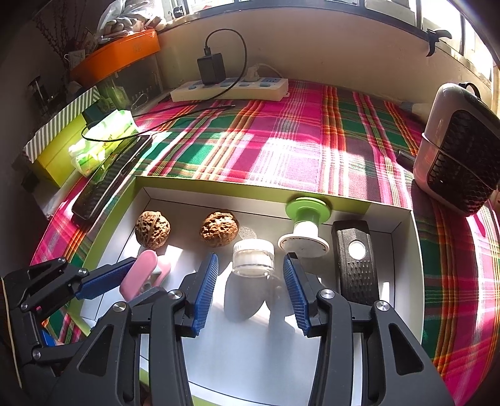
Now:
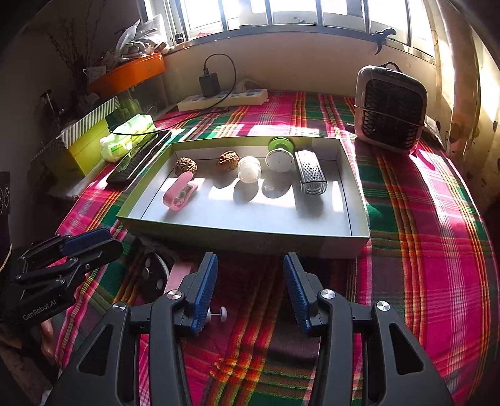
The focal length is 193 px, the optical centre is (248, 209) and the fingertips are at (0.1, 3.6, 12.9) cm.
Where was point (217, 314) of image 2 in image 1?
out of view
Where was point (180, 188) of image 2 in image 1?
[141, 279]
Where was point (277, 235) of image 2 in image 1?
out of view
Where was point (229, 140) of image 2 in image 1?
[224, 186]
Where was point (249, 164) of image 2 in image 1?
[253, 256]
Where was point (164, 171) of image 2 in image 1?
[127, 222]
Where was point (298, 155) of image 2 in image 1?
[343, 245]
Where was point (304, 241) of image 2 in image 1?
out of view
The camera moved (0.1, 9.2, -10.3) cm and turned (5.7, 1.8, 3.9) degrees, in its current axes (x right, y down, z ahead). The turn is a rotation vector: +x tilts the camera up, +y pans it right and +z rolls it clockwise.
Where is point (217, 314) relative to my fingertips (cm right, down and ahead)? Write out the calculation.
Match in image 1: out of view, so can't triangulate
Estimated depth: about 13.4 cm
Right of the camera: about -2.4 cm
Down from the camera: about 8.3 cm
From the fingertips = (right, down, depth) - fingertips = (-2.4, 8.3, 13.4) - (0.1, 3.6, 12.9) = (-2.5, 4.7, 0.5) cm
Between the fingers? no
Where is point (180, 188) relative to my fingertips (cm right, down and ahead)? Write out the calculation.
Match in image 1: (141, 279)
Lens distortion: too large to triangulate
Estimated depth: about 20.7 cm
Right of the camera: about -7.7 cm
Down from the camera: about -2.4 cm
From the fingertips = (right, down, depth) - fingertips = (-7.7, -2.4, 20.7) - (0.1, 3.6, 12.9) = (-7.8, -6.0, 7.8) cm
Between the fingers? no
